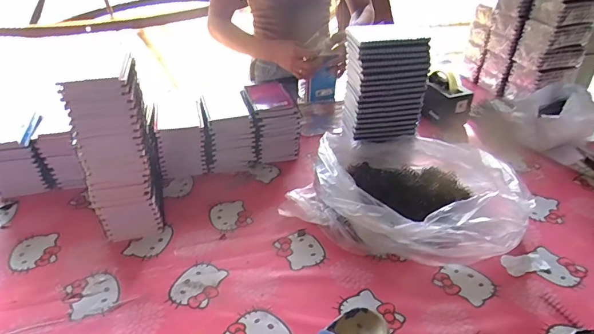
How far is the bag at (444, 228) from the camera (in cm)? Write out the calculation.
Edge pixels: (285, 194), (525, 234)
Actual span ≈ 43.2 cm
Span in pixels = √((525 − 285)² + (234 − 194)²) = 243 px
Focal length ≈ 410 px
Depth = focal length × actual span ÷ span in pixels = 410 × 43.2 ÷ 243 = 72.9 cm
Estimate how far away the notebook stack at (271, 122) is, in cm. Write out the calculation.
Edge pixels: (266, 83), (283, 161)
Actual span ≈ 18.0 cm
Span in pixels = √((283 − 266)² + (161 − 83)²) = 80 px
Depth = focal length × actual span ÷ span in pixels = 410 × 18.0 ÷ 80 = 92.2 cm
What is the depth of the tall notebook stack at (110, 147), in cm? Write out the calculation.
Edge pixels: (93, 60), (144, 236)
Actual span ≈ 30.0 cm
Span in pixels = √((144 − 93)² + (236 − 60)²) = 183 px
Depth = focal length × actual span ÷ span in pixels = 410 × 30.0 ÷ 183 = 67.2 cm
